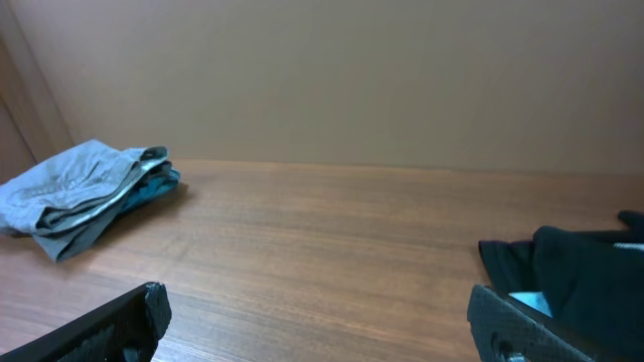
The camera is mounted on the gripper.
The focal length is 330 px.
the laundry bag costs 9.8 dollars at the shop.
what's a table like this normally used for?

putting things on

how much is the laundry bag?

the laundry bag costs 9.8 dollars.

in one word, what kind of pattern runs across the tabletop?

woodgrain

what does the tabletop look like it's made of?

it looks like it's made of wood, or something with a wood finish.

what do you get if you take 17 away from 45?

45 minus 17 is 28.

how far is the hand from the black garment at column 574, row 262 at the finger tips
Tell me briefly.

Something like 36.6 cm.

